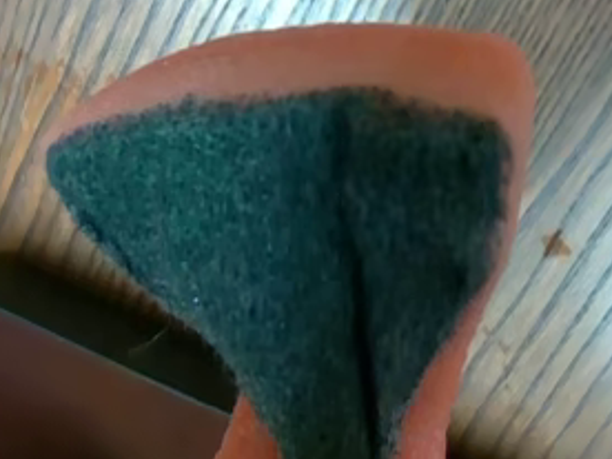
### How far away does the folded sponge seen at (293, 260) sit from the point where this was shot?
The folded sponge seen at (293, 260) sits about 7.9 centimetres away.

### please estimate depth for the spot at (604, 83)
Looks like 22.2 centimetres.

### Which is the far one, the spot at (313, 200) or the spot at (29, 395)?
The spot at (29, 395) is deeper.

